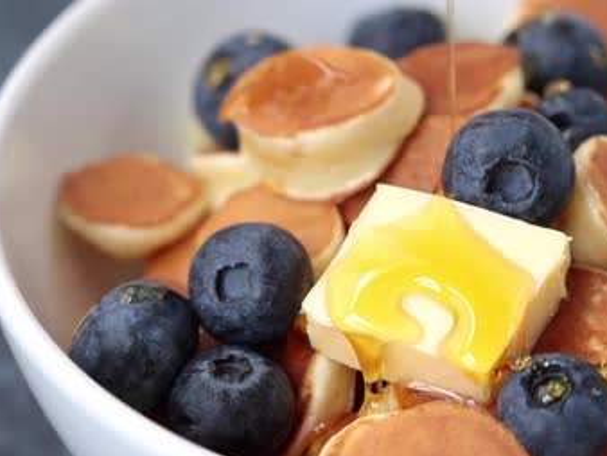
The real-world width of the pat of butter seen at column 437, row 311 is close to 2.4 centimeters.
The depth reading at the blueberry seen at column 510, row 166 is 24.9 centimeters.
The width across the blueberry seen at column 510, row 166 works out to 1.6 centimeters.
